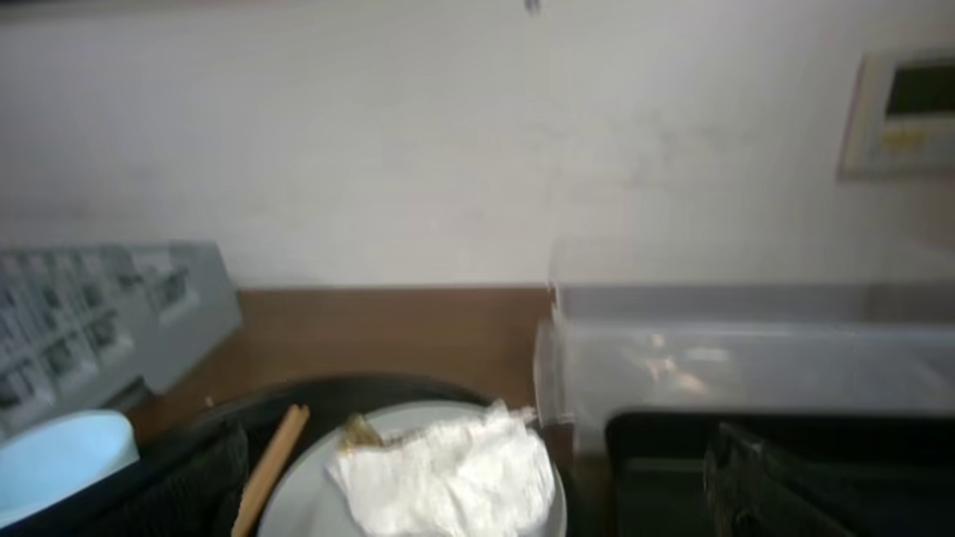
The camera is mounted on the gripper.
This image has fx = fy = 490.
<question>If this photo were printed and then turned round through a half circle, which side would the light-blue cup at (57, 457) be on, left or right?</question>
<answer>right</answer>
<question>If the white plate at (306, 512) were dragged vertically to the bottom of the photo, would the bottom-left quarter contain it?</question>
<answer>yes</answer>
